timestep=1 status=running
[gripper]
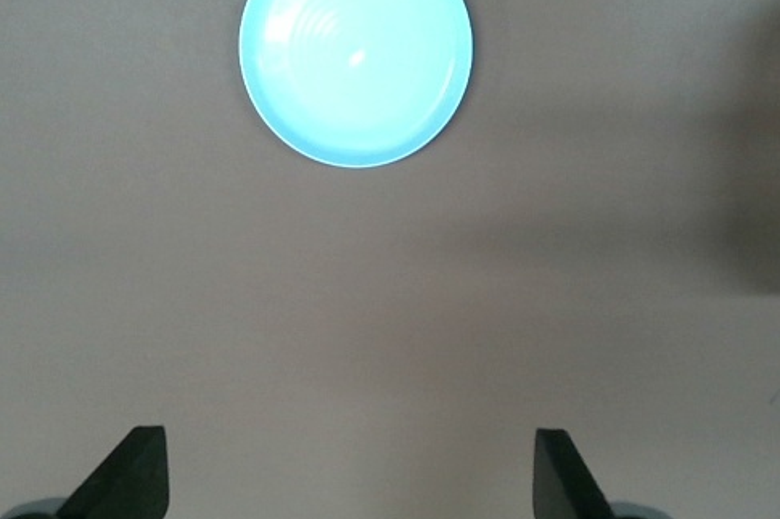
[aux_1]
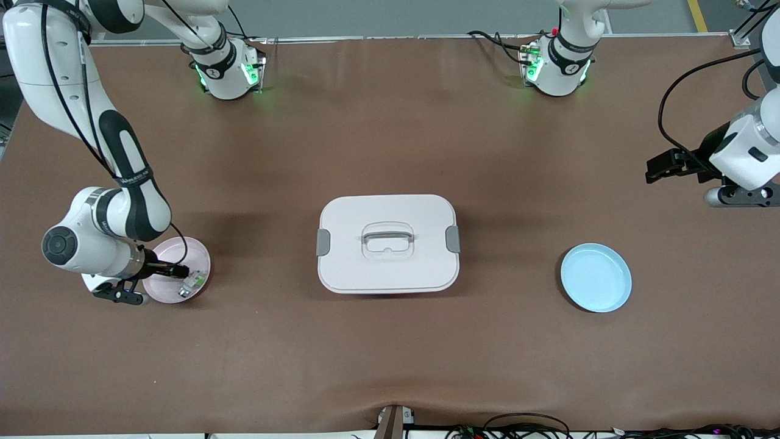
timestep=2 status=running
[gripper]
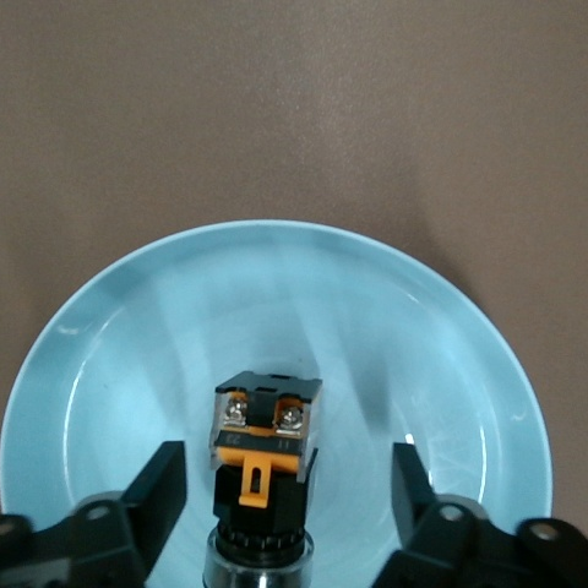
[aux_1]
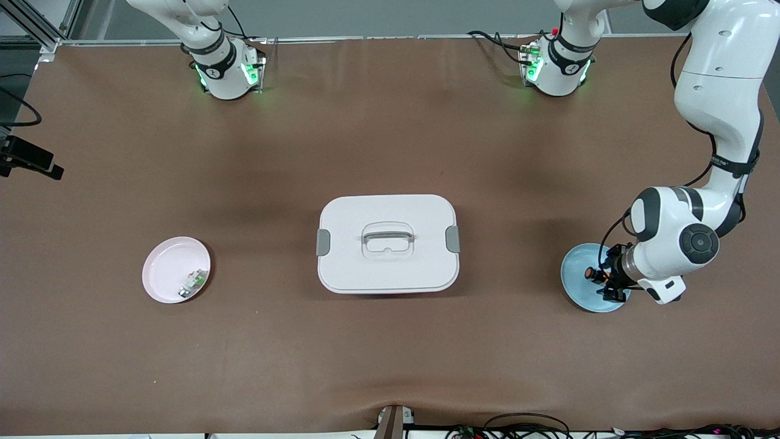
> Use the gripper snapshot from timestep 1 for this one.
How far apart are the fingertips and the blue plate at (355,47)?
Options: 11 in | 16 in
16 in
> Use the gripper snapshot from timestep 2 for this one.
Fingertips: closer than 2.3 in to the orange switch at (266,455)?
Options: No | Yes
Yes
